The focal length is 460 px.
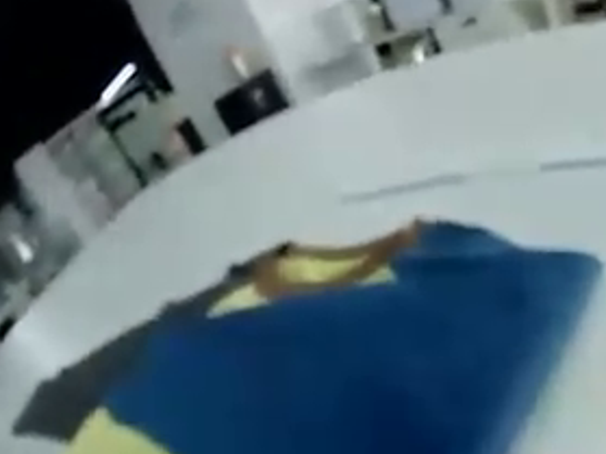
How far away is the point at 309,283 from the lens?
295 mm

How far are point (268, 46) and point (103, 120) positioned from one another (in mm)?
3906

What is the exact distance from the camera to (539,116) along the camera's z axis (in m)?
0.37

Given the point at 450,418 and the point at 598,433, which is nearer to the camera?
the point at 598,433

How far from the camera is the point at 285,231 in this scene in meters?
0.43

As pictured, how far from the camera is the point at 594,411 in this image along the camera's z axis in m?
0.12

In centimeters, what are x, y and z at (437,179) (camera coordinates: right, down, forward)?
(10.3, -3.9, 34.5)

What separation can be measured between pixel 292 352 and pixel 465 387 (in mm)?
108

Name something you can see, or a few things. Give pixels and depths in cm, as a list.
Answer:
- garment (357, 385): 18.9 cm

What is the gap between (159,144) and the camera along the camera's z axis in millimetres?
5470

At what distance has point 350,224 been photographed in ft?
1.18

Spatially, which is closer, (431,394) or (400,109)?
(431,394)

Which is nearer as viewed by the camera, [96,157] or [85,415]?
[85,415]

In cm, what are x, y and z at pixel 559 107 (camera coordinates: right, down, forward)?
(22.4, -12.2, 36.6)

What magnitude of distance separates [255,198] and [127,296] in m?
0.22

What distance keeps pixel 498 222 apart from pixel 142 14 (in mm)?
3509

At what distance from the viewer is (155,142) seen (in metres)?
5.48

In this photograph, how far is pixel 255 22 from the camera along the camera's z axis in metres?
2.62
